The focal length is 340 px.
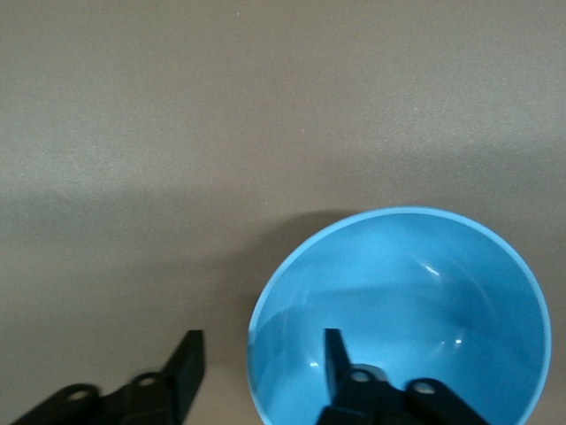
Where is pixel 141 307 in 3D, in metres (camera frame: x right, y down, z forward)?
(-0.084, 0.053, 0.198)

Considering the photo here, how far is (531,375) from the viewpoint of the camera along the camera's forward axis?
0.511ft

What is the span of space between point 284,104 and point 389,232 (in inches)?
3.46

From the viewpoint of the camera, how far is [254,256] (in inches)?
7.67

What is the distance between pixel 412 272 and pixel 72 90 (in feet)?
0.681

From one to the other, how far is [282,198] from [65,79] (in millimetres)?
132

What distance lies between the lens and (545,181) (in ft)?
0.631

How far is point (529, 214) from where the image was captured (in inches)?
7.68

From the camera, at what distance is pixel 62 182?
0.188 meters

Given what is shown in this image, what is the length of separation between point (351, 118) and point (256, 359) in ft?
0.429

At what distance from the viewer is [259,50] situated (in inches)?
7.11

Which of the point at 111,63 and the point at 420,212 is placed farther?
the point at 111,63

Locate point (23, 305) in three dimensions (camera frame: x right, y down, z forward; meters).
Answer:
(-0.152, 0.051, 0.197)

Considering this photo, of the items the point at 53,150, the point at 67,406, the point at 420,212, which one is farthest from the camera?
the point at 53,150

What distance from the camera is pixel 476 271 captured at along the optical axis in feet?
0.550

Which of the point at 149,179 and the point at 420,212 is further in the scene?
the point at 149,179

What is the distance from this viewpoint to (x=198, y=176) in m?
0.189
